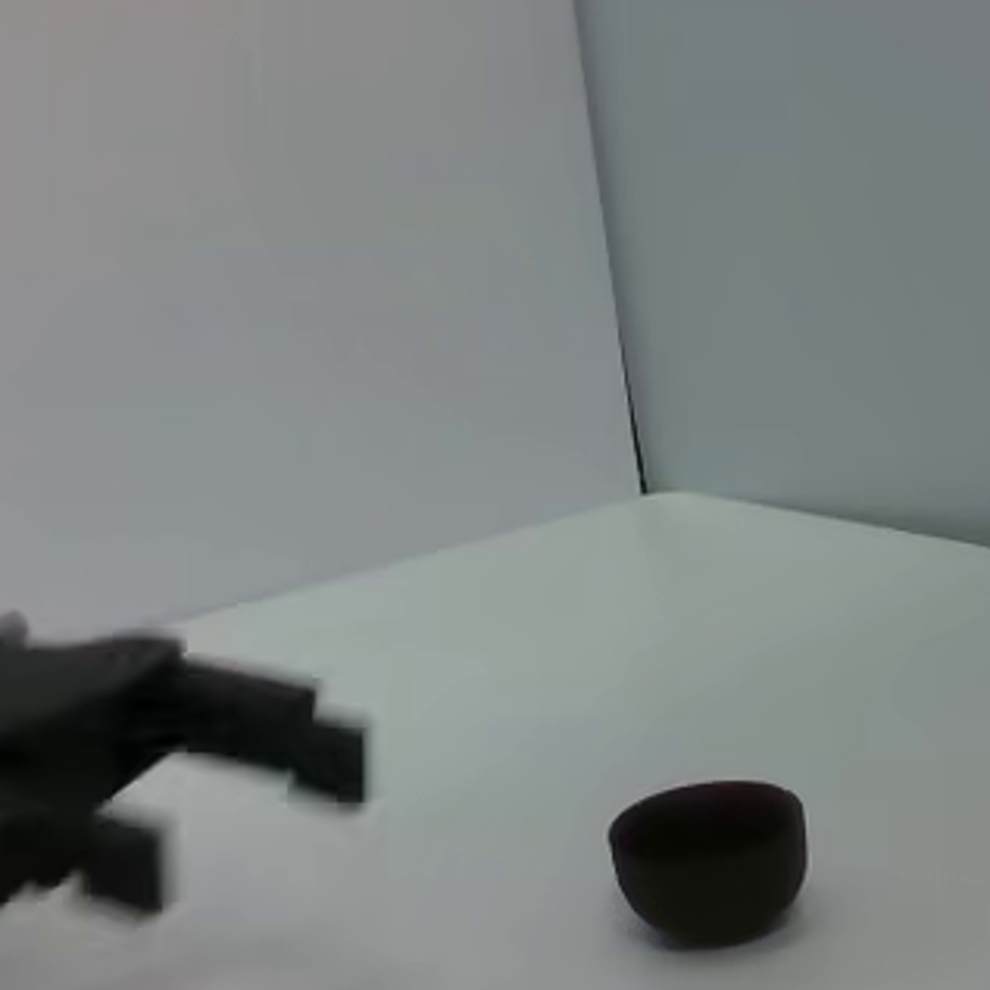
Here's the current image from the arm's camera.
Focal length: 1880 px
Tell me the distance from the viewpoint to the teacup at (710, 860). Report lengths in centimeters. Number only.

46.1

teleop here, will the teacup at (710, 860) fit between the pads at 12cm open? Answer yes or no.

yes

